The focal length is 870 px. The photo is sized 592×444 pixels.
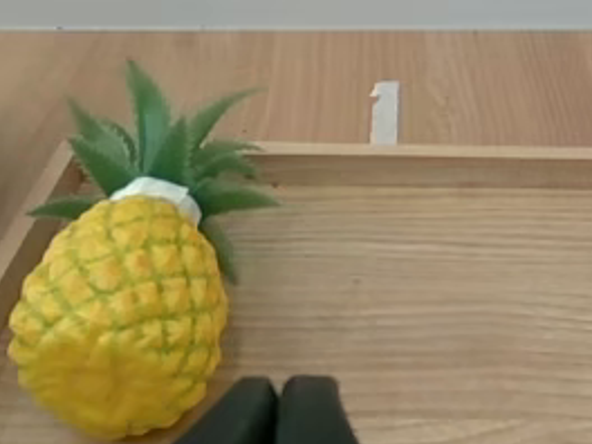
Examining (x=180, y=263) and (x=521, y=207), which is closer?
(x=180, y=263)

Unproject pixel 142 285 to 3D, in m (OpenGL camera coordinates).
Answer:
(-0.039, -0.016, -0.233)

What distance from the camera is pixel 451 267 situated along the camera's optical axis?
30.8 cm

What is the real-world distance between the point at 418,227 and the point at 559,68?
158mm

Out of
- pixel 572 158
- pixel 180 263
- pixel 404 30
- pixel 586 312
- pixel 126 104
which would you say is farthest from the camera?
pixel 404 30

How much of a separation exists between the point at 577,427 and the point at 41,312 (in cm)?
15.3

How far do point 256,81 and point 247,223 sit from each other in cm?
12.5

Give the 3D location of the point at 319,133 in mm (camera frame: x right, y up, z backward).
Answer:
(11, 41, -399)

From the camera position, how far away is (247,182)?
353 mm

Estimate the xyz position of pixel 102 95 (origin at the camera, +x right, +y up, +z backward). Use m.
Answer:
(-0.095, 0.063, -0.439)

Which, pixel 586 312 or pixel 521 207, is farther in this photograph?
pixel 521 207

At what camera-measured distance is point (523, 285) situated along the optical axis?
0.30 m

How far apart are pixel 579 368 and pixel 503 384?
0.99 inches

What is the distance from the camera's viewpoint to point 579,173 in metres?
0.33

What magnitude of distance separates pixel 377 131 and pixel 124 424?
0.658ft

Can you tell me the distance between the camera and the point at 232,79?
44.4 cm

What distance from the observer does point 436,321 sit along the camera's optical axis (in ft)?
0.94

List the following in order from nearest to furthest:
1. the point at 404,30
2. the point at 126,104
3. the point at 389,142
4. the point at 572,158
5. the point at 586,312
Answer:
the point at 586,312 < the point at 572,158 < the point at 389,142 < the point at 126,104 < the point at 404,30

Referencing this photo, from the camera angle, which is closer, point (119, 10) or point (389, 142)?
point (389, 142)

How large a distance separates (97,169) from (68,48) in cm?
20.2

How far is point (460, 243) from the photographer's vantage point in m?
0.32

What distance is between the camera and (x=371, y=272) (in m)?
0.31

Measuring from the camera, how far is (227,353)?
11.22 inches
